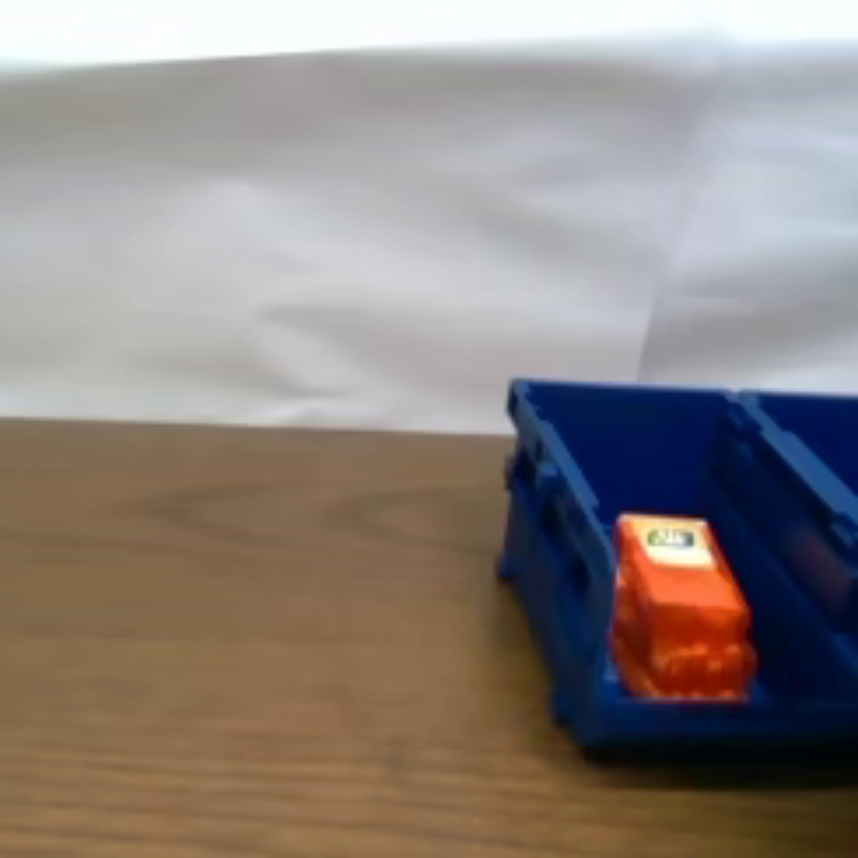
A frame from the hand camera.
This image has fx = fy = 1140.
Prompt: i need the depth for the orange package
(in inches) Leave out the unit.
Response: 16.0

